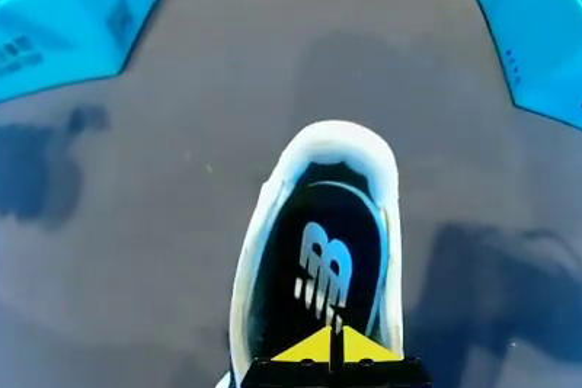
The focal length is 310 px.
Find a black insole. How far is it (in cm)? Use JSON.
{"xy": [335, 215], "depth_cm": 13.3}
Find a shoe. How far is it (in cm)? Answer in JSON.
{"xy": [319, 266], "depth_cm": 14.4}
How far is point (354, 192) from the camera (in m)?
0.126
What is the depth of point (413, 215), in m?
0.236
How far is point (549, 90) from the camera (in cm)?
23.9
